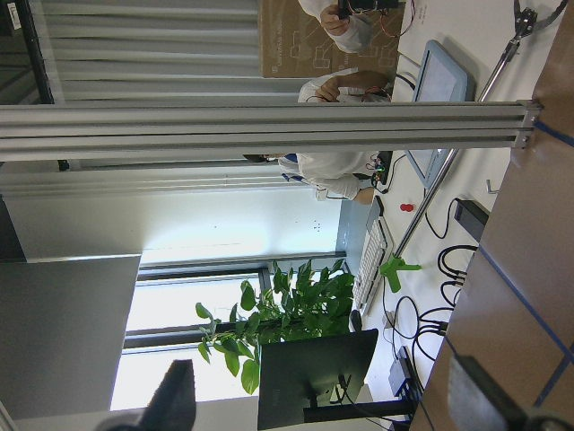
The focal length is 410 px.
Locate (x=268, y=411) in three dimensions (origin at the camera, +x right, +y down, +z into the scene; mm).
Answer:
(-71, 600, 1252)

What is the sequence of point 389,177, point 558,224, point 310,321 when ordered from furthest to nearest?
1. point 310,321
2. point 389,177
3. point 558,224

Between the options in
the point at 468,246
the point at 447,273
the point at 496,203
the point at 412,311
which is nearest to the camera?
the point at 496,203

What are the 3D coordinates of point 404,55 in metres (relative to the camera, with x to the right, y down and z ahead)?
(0.319, -0.445, 1.169)

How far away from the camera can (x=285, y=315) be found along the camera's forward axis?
3.113 m

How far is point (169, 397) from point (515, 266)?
0.666m

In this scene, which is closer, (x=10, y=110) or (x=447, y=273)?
(x=10, y=110)

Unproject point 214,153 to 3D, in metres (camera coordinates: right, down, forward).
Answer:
(-0.102, -0.078, 0.550)

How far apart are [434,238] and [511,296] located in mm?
388

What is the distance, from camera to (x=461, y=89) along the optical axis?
2.792ft

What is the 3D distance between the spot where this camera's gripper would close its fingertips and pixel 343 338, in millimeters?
993

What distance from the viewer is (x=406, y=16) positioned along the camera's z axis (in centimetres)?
114.4

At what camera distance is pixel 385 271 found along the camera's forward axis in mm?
1127

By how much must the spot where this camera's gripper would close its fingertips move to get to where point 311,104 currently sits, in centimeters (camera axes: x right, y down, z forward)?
(1.5, -20.3, 38.7)

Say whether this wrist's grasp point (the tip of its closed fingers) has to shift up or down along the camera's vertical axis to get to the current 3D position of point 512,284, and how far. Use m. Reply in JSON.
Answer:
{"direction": "down", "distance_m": 0.055}

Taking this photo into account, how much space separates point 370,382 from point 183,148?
1.334 metres

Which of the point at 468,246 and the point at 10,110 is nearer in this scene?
the point at 10,110

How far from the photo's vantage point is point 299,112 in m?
0.539

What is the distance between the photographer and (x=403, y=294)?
126.4cm

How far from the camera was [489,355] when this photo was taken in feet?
2.423

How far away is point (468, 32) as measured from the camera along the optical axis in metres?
0.867

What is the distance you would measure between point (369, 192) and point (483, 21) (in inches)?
37.00

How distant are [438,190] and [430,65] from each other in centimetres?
29.8

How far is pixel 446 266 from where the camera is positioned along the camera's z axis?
2.958 feet

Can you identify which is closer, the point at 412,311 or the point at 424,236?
the point at 424,236

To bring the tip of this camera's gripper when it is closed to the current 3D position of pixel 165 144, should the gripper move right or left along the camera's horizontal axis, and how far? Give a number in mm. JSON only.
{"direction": "left", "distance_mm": 173}

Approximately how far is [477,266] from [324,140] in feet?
1.344
